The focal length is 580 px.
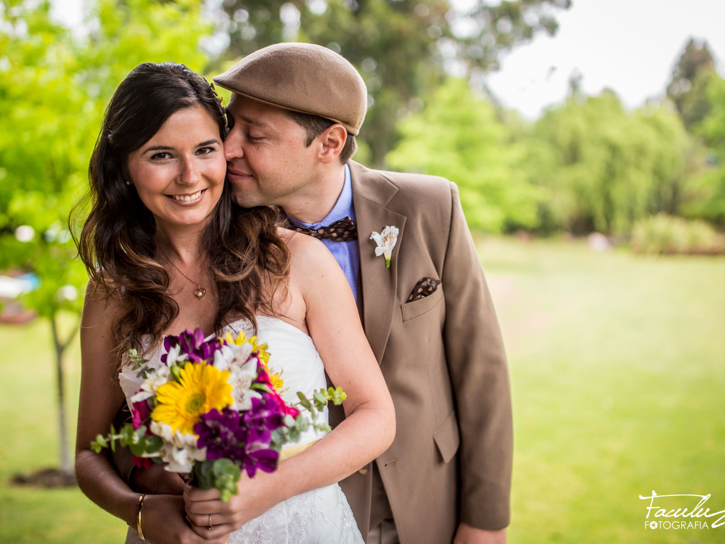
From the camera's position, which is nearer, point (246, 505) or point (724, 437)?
point (246, 505)

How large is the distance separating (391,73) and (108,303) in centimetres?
1323

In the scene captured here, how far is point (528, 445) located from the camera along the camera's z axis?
714 cm

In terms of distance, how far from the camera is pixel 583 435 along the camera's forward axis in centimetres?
730

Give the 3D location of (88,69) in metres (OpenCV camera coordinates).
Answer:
(-2.35, -1.74, 4.95)

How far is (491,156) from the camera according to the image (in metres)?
15.4

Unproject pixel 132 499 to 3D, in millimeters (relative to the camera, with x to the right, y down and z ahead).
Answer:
(-648, 640, 1630)

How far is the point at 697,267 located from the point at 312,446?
17.0 metres

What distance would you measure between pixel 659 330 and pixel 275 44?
11119 millimetres

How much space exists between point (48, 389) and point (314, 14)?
8.92 metres

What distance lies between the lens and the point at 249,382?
1.26 m

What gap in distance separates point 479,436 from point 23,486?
18.1 feet

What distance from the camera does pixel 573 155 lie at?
18.8 meters

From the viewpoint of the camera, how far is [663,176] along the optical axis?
60.9 feet

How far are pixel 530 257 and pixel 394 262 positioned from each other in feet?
58.5

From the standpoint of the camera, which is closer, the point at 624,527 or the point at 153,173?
the point at 153,173

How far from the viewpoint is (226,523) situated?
139 centimetres

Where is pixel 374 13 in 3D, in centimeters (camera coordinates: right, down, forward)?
(26, -567, 1273)

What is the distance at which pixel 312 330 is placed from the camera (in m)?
1.75

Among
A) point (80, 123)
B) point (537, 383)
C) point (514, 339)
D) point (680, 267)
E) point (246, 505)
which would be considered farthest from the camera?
point (680, 267)

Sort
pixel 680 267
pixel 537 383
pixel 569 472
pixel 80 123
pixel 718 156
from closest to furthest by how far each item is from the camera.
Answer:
pixel 80 123 < pixel 569 472 < pixel 537 383 < pixel 680 267 < pixel 718 156

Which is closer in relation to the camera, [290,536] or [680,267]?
[290,536]

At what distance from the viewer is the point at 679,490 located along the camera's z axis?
19.7 feet
